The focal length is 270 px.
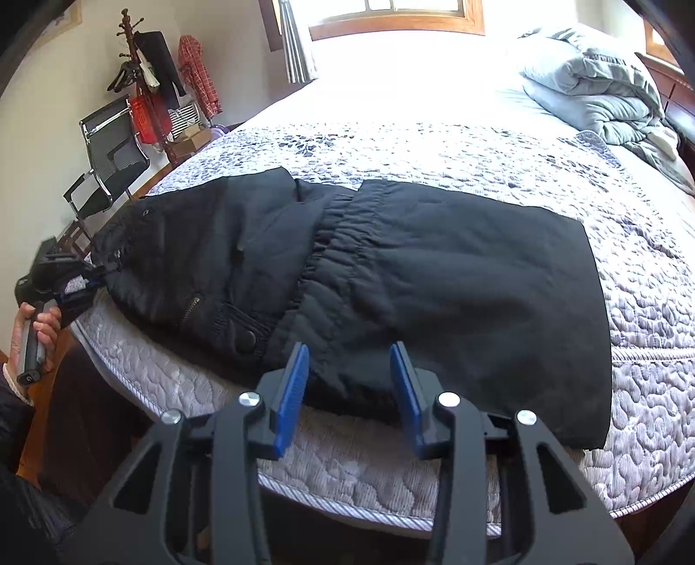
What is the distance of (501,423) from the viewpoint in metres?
0.069

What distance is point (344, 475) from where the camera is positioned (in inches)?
5.78

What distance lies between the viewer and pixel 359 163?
0.399 m

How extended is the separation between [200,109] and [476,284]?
7.976ft

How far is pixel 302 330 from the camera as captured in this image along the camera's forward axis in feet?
0.571

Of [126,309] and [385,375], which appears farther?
[126,309]

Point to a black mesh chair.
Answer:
(112, 151)

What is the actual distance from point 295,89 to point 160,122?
1026 millimetres

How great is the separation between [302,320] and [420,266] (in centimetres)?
8.6

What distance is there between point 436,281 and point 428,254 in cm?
2.4

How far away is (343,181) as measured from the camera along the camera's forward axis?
1.181 ft

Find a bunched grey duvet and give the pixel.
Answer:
(600, 95)

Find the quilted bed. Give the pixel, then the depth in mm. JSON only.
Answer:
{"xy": [435, 147], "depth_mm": 426}

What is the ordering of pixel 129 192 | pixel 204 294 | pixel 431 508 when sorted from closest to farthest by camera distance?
pixel 431 508, pixel 204 294, pixel 129 192

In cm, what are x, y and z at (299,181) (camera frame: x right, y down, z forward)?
(-5.9, -12.6, 30.0)

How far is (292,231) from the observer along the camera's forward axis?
23.0cm

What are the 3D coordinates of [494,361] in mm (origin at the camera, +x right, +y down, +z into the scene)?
(82, 42, 130)

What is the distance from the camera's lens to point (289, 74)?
140.8 centimetres

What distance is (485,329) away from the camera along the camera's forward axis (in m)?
0.135

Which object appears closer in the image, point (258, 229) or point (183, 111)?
point (258, 229)
